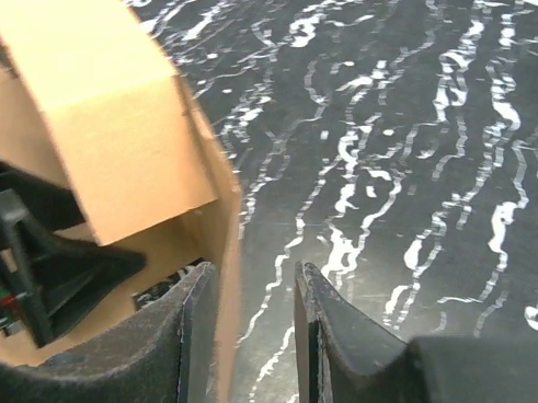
[request] is it lined up with the box seen at (91, 118) within 5cm or not
Answer yes or no.
[reply] No.
[request] How far ahead of the fingertips, along the approach axis, is the box seen at (91, 118), in cm? Leave out the unit.
[reply] 7.2
